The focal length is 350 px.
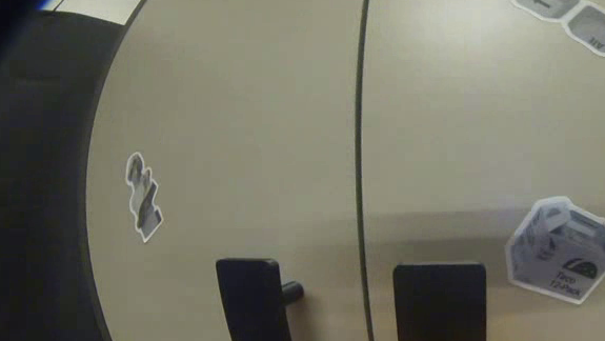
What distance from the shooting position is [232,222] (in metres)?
0.181

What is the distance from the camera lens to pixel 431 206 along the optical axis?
132 mm

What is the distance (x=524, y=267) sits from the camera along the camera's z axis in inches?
4.33

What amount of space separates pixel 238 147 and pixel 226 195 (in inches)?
1.13

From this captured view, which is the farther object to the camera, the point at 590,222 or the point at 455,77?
the point at 455,77

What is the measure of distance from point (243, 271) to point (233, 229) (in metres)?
0.053

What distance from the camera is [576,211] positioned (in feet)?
0.335

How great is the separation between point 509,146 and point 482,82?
35mm

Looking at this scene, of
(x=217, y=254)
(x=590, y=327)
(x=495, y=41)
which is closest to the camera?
(x=590, y=327)

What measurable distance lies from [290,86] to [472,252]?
12.9 cm

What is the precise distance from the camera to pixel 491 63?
12.8 cm

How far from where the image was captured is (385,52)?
0.153 meters

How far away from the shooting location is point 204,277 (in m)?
0.190

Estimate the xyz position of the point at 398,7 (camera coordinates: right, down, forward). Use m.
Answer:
(0.038, -0.098, 0.156)

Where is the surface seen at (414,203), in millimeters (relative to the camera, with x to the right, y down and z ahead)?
(47, 16, 135)

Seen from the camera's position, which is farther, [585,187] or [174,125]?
[174,125]

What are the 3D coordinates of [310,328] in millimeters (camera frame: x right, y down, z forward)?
(-1, 88, 155)

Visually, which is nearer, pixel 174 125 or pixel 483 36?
pixel 483 36

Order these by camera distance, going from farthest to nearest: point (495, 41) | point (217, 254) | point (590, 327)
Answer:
point (217, 254), point (495, 41), point (590, 327)

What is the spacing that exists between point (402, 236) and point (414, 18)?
0.122 m

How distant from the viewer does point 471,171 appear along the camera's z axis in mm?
125

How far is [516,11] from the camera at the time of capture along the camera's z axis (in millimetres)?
127

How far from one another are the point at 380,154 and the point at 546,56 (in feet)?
0.301
